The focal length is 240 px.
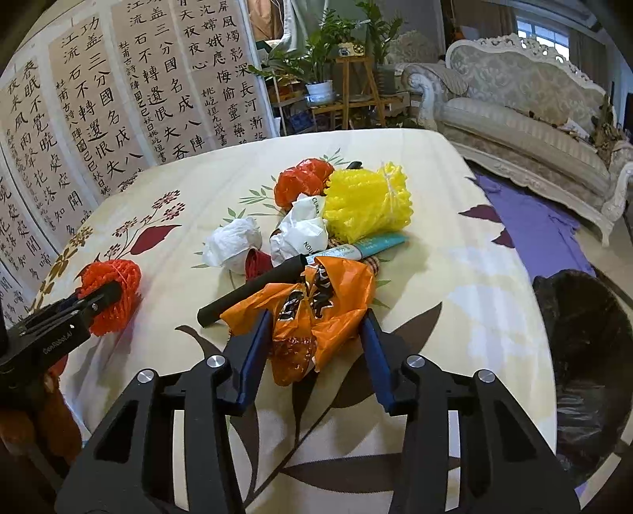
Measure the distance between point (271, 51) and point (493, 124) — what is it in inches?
53.84

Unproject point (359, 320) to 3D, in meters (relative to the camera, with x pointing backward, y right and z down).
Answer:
(-0.111, 0.020, 0.030)

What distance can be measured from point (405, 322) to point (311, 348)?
0.069 m

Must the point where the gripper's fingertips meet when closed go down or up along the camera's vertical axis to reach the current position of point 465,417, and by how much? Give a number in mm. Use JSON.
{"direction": "down", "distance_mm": 19}

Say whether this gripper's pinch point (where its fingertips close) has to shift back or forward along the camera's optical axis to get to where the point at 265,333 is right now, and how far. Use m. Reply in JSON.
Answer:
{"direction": "back", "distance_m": 0.027}

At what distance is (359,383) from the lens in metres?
0.123

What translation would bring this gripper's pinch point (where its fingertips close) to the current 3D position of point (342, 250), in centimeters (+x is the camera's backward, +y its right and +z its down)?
(-2.8, 1.5, -4.0)

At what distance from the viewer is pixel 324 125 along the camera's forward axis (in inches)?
60.82

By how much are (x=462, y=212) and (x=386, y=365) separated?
0.187 meters

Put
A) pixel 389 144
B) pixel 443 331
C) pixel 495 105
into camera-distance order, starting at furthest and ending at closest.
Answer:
pixel 495 105 > pixel 389 144 > pixel 443 331

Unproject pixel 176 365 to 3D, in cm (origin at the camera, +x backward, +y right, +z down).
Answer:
(-14.3, -10.3, 8.0)

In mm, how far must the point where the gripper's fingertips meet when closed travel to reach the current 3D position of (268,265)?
65

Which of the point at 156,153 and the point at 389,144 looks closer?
the point at 389,144

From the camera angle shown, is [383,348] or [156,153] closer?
[383,348]

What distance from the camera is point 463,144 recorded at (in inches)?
51.08

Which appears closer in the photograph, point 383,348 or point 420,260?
point 383,348

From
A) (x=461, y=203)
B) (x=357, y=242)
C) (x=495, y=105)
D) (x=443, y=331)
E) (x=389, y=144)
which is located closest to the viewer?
(x=443, y=331)

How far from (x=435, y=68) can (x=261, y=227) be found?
6.002 ft

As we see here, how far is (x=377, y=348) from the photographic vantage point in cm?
8.8

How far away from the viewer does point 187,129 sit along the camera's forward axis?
34.09 inches

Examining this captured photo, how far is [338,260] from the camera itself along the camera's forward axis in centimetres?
12.9

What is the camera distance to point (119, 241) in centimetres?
28.2

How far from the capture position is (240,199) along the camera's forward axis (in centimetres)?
28.7

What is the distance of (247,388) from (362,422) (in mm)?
74

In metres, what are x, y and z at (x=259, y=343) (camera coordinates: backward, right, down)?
(-0.094, -0.024, 0.036)

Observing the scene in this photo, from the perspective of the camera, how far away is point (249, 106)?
100.3 centimetres

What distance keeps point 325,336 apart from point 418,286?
0.285ft
